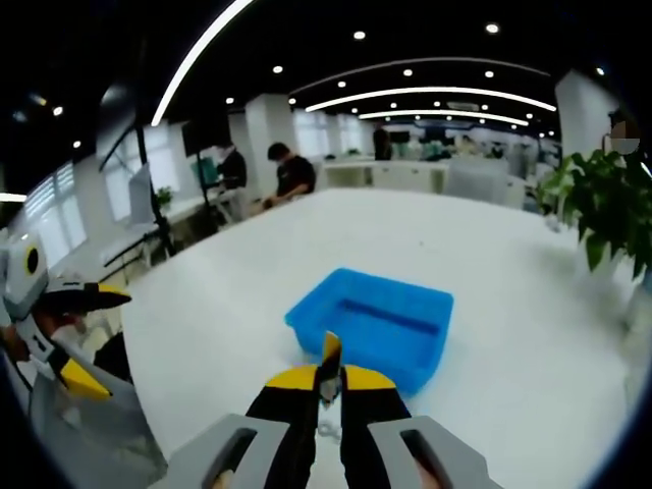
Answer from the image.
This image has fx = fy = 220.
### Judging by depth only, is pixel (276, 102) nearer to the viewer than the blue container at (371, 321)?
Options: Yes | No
No

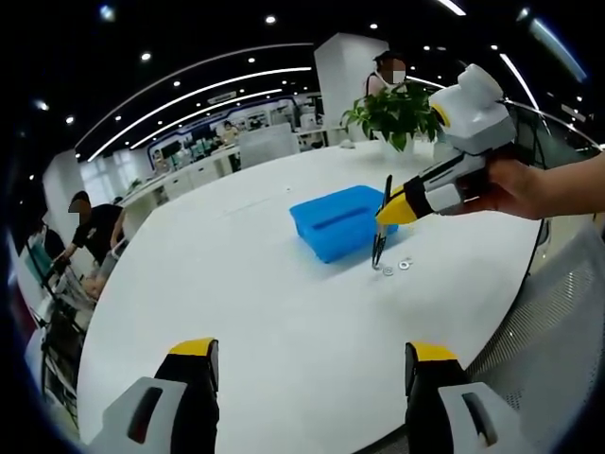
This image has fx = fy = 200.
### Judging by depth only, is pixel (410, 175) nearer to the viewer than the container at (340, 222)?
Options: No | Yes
No

